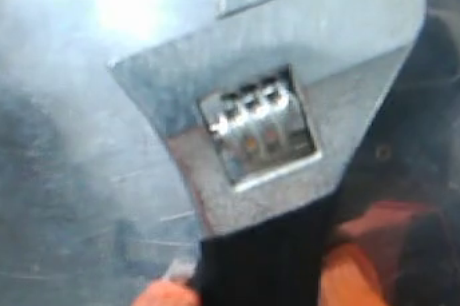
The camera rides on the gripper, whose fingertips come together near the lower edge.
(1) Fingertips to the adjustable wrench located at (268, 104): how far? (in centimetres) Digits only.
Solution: 4.1
